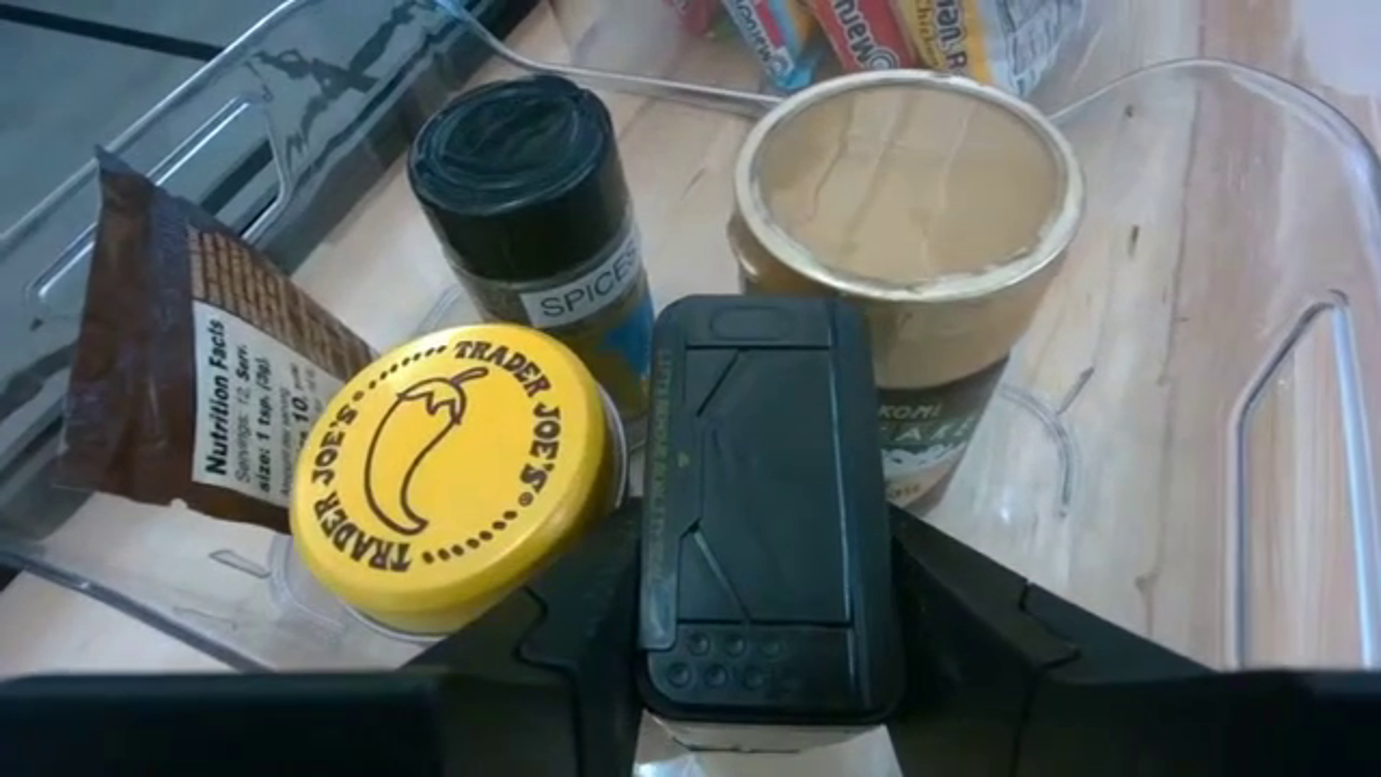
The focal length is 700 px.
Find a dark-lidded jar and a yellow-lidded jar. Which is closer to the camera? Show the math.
Dark-lidded jar: pixel (514, 171), depth ≈ 14.3 cm
Yellow-lidded jar: pixel (462, 462), depth ≈ 10.0 cm
Depths: 10.0 < 14.3
Answer: yellow-lidded jar
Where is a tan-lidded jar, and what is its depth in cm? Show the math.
Location: (909, 182)
Opposite edges: (736, 187), (1020, 333)
Size in the image = √((1020 - 736)² + (333 - 187)²) = 319 px
Real size ≈ 5.4 cm
Depth = focal length · real size / size in the image = 700 · 5.4 / 319 = 11.8 cm
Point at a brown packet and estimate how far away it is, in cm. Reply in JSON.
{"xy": [212, 365], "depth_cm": 12.4}
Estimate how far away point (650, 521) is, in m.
0.09
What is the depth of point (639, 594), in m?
0.08
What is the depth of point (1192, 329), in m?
0.23
